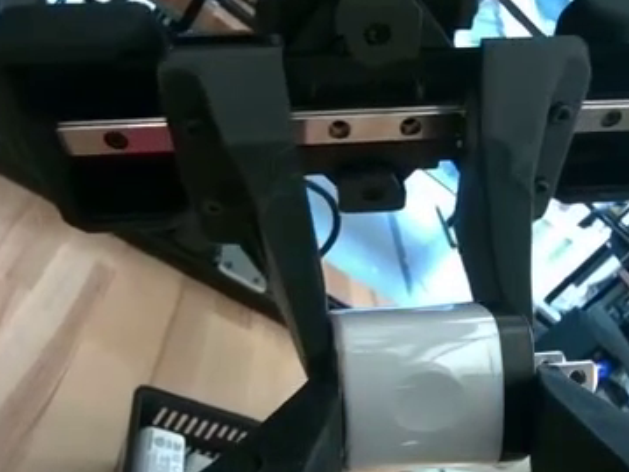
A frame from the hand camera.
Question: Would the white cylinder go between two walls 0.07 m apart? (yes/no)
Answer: yes

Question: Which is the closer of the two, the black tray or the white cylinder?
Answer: white cylinder

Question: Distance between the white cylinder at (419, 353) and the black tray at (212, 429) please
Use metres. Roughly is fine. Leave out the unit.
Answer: 0.30

